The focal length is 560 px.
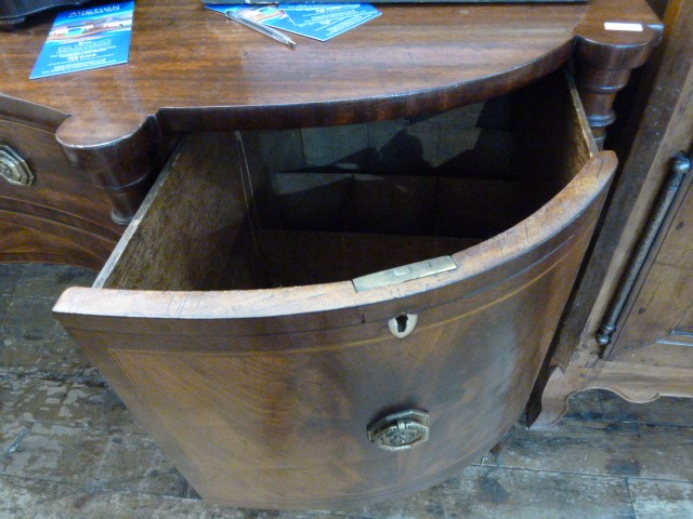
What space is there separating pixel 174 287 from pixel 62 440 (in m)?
0.55

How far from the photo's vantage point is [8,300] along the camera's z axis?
3.90ft

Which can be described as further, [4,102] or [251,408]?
[4,102]

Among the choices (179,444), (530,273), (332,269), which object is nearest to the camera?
(530,273)

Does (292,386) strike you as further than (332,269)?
No

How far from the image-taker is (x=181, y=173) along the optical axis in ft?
1.84

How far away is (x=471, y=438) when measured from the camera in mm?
540

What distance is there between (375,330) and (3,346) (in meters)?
1.02

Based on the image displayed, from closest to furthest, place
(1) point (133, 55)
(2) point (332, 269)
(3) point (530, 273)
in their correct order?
1. (3) point (530, 273)
2. (1) point (133, 55)
3. (2) point (332, 269)

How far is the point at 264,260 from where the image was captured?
854 millimetres

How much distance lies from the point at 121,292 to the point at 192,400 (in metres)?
0.11

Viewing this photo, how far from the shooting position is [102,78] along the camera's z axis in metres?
0.54

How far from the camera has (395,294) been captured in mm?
334

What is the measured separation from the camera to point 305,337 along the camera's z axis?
1.16ft

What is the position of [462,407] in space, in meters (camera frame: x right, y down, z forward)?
(0.10, 0.13, 0.48)

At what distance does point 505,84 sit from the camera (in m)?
0.51

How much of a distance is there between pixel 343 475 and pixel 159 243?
273 mm

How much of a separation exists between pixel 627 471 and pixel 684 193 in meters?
0.48

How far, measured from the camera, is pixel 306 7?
0.63 m

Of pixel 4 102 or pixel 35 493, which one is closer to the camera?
pixel 4 102

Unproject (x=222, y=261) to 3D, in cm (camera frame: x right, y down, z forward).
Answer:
(-16, 0, 72)

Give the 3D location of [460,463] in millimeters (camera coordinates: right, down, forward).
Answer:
(117, 210, 575)

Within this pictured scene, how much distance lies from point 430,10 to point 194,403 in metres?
0.47
